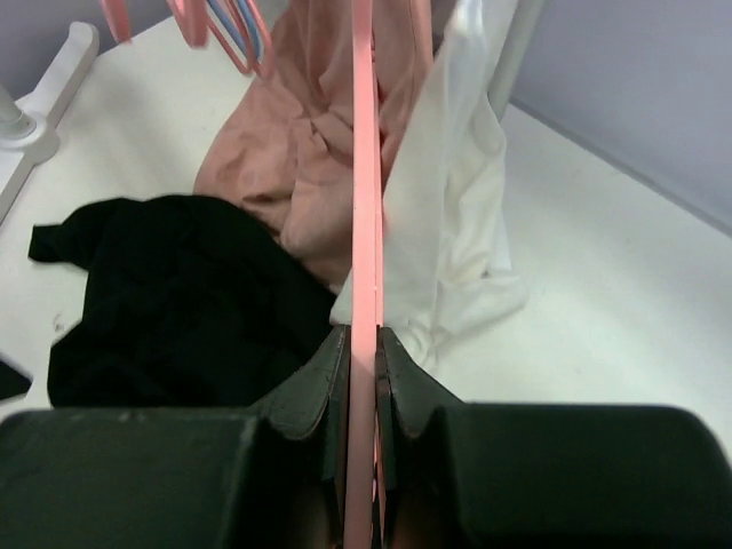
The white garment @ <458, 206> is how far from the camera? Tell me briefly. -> The depth is 45.5cm.
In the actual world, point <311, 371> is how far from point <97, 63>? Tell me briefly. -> Roughly 64.3cm in a straight line.
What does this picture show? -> A dark gripper holds a long pink piece above a white surface where black, dusty-pink and white fabric items lie, with pink hanger-like parts at the top.
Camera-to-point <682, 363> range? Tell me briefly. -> Approximately 44.3cm.
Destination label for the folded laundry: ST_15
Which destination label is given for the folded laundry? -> ST_15
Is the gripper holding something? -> Yes, it is.
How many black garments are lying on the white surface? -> There is one black garment on the surface.
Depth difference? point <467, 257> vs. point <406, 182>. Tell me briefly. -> Roughly 18.0cm farther from the camera.
